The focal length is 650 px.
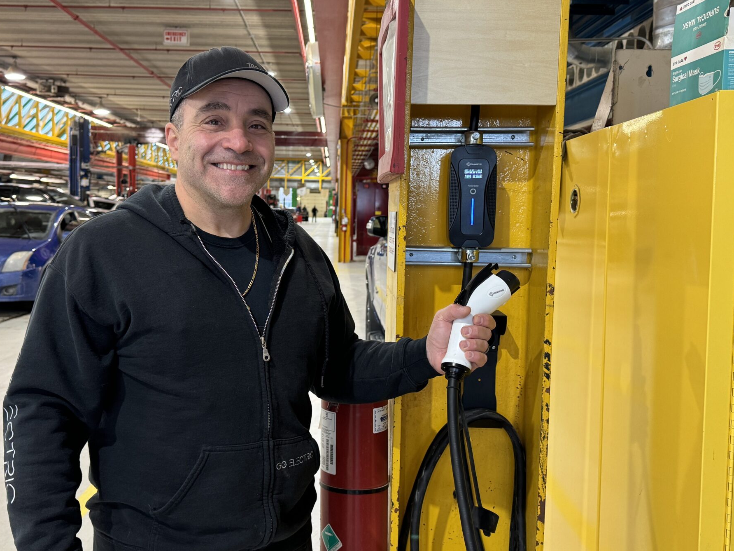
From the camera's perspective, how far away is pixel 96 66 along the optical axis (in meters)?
14.7

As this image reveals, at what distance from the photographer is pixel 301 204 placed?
56063mm

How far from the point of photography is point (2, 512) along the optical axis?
3029 mm

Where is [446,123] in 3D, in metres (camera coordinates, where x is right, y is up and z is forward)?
(0.26, 0.51, 2.23)

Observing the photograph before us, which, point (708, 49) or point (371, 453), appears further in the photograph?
point (371, 453)

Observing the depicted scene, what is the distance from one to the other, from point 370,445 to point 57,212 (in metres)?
7.67

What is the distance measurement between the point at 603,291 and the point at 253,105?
3.32ft

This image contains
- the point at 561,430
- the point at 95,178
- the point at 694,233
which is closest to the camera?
the point at 694,233

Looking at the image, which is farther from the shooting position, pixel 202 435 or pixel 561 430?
pixel 561 430

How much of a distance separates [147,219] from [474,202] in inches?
44.8

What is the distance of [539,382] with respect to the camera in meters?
2.17

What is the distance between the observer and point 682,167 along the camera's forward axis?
1355 millimetres

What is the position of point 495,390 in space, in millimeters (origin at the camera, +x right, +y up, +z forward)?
(442, -397, 2301)

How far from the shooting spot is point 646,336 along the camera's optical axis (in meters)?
1.49

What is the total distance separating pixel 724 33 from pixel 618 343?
0.72 metres

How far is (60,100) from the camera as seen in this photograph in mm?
16907

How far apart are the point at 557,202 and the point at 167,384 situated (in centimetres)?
126

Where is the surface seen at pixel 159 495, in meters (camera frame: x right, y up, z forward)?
(-0.44, -0.46, 1.34)

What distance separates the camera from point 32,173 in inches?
1142

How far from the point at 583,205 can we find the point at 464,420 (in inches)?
27.2

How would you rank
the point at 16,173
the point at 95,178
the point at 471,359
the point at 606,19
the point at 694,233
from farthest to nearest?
the point at 95,178, the point at 16,173, the point at 606,19, the point at 471,359, the point at 694,233

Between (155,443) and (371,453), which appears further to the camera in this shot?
(371,453)

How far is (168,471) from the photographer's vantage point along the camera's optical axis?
1347 mm
